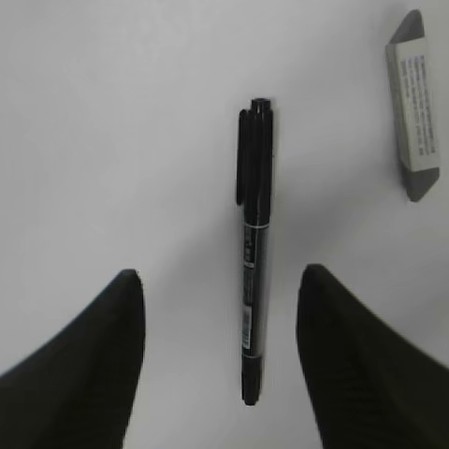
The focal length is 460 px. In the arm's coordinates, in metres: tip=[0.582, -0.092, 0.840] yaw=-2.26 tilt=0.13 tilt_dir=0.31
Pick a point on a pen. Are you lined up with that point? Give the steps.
Pen: at (254, 152)
Spot straight below the gripper: (237, 213)
Gap right in the image ≈ 0.007 m
Gap up in the image ≈ 0.026 m
Image right, in the arm's axes = (cos(yaw), sin(yaw)) = (cos(-2.26), sin(-2.26)) = (-0.636, -0.772)
Image up, in the arm's axes = (-sin(yaw), cos(yaw)) = (0.772, -0.636)
Move = gap right × image right + gap up × image up = 0.007 × (-0.636, -0.772) + 0.026 × (0.772, -0.636) = (0.016, -0.022) m
New position = tip + move = (0.582, -0.092) + (0.016, -0.022) = (0.598, -0.114) m
Distance to move = √(0.016² + (-0.022)²) = 0.027 m
Lined up (within 0.02 m)? 0.027 ≥ 0.02, so no
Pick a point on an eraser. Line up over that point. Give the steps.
Eraser: at (408, 60)
Spot straight below the gripper: (237, 213)
Gap right in the image ≈ 0.055 m
Gap up in the image ≈ 0.059 m
Image right, in the arm's axes = (cos(yaw), sin(yaw)) = (cos(-2.26), sin(-2.26)) = (-0.636, -0.772)
Image up, in the arm's axes = (-sin(yaw), cos(yaw)) = (0.772, -0.636)
Move = gap right × image right + gap up × image up = 0.055 × (-0.636, -0.772) + 0.059 × (0.772, -0.636) = (0.011, -0.080) m
New position = tip + move = (0.582, -0.092) + (0.011, -0.080) = (0.593, -0.172) m
Distance to move = √(0.011² + (-0.080)²) = 0.081 m
Lined up before moving (within 0.02 m)? 0.081 ≥ 0.02, so no
